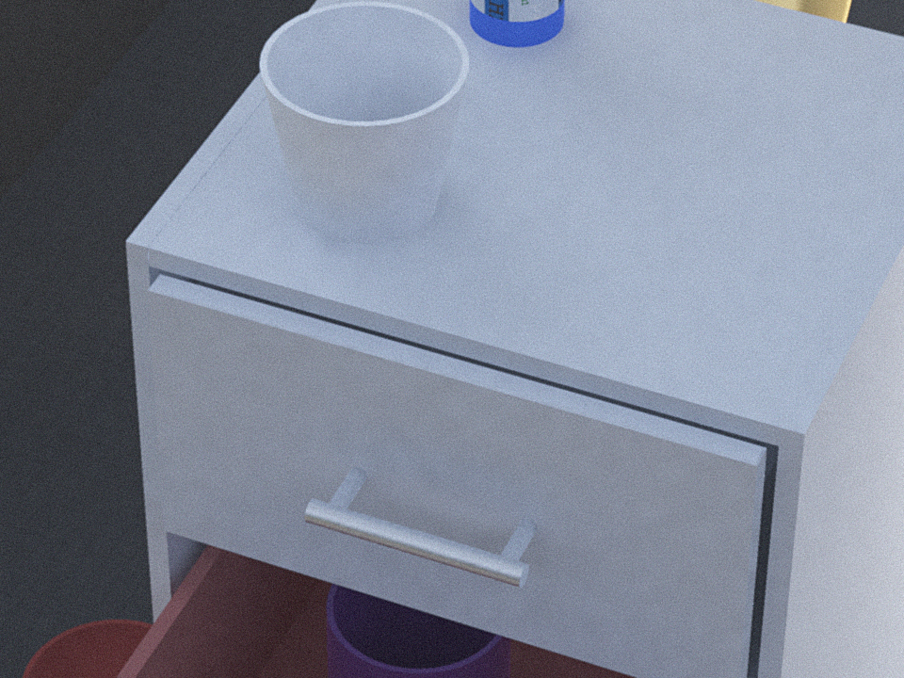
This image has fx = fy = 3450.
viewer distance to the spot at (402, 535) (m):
1.50
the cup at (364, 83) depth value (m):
1.55
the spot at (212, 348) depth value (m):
1.53
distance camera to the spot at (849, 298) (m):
1.50
